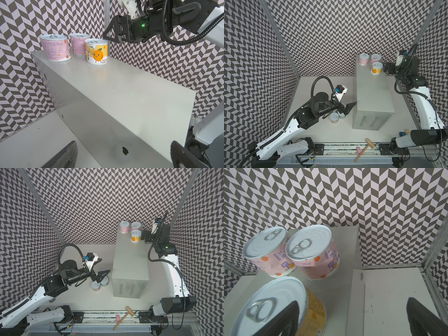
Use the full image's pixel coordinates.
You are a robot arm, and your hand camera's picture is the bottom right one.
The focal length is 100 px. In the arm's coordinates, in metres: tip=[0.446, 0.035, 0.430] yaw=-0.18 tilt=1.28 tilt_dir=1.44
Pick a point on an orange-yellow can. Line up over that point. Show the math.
Orange-yellow can: at (275, 307)
Where the gripper would land: (349, 307)
Error right in the picture ≈ -0.077 m
Error up in the picture ≈ 0.004 m
Picture right, in the arm's axes = (cos(yaw), sin(yaw)) = (cos(-0.18), sin(-0.18)) = (0.984, -0.179)
Picture up, in the arm's axes = (-sin(yaw), cos(yaw)) = (0.179, 0.984)
Move = error right · picture right + error up · picture up = -0.077 · (0.984, -0.179) + 0.004 · (0.179, 0.984) = (-0.075, 0.018) m
Goal = tip + move = (0.446, 0.035) + (-0.075, 0.018) = (0.371, 0.053) m
Length of the move = √((-0.075)² + 0.018²) = 0.077 m
Lined up before moving (within 0.02 m)? 0.077 ≥ 0.02, so no
